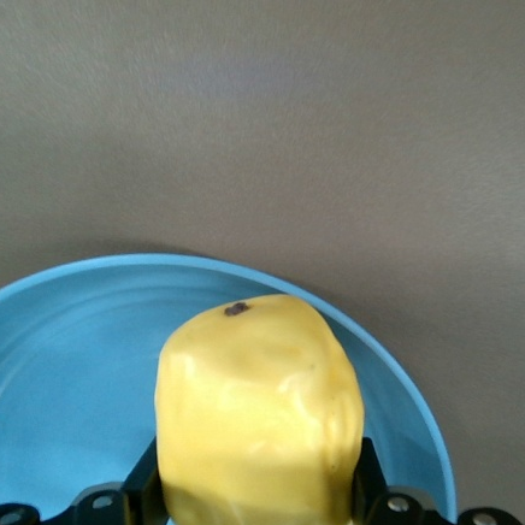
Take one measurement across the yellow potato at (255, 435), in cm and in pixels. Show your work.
Real span ≈ 5.7 cm
Edges: (157, 435), (361, 435)
Span in pixels = 361 − 157 = 204 px
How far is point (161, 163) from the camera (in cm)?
15.7
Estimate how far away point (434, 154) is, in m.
0.159
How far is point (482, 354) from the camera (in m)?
0.175
